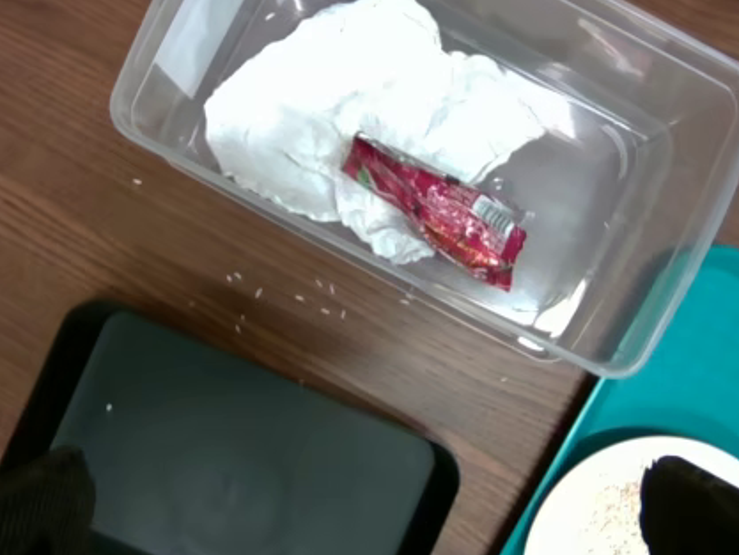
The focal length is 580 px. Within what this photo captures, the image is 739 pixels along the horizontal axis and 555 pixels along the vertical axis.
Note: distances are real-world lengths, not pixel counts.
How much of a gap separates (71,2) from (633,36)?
37.6 cm

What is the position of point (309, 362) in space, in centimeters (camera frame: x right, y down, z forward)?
(-4.2, 5.9, 40.3)

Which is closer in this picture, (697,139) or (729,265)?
(697,139)

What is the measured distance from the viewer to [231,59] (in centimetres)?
39.5

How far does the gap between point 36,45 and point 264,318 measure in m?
0.253

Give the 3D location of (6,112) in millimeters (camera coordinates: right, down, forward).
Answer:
(-256, -116, 404)

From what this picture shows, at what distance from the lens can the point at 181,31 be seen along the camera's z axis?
1.072 feet

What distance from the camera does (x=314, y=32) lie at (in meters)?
0.386

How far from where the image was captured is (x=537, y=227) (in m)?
0.407

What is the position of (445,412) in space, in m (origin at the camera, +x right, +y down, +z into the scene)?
(0.054, 0.094, 0.404)

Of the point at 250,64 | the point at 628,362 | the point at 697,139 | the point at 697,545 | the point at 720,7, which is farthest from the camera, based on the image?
the point at 720,7

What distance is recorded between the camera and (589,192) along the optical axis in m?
0.407

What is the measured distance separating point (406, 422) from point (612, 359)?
0.148 meters

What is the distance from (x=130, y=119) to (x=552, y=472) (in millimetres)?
346

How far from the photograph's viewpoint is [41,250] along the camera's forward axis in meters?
0.402

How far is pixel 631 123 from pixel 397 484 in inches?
11.83

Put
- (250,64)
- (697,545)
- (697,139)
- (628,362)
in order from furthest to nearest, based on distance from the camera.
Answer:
(250,64) → (697,139) → (628,362) → (697,545)

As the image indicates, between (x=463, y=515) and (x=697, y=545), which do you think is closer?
(x=697, y=545)

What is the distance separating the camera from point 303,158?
0.381m

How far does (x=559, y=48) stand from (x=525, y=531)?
0.328m

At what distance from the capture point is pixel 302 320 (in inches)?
15.90

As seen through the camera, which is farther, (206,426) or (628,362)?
(206,426)

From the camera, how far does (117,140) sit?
404mm
